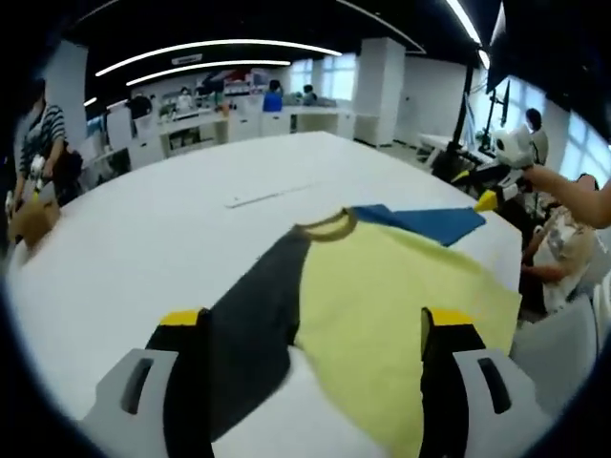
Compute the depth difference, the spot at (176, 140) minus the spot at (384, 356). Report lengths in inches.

by 128.8 in

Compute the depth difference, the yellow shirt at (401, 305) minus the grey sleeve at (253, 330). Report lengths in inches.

by 1.5 in

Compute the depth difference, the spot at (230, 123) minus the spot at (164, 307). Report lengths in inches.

by 66.4 in

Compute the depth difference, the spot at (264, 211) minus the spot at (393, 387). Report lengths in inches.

by 10.3 in

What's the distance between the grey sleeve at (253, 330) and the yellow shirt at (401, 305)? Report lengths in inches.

About 7.8 in apart.

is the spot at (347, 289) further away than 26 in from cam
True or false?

false

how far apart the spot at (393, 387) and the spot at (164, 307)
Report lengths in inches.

Roughly 12.3 in in a straight line.

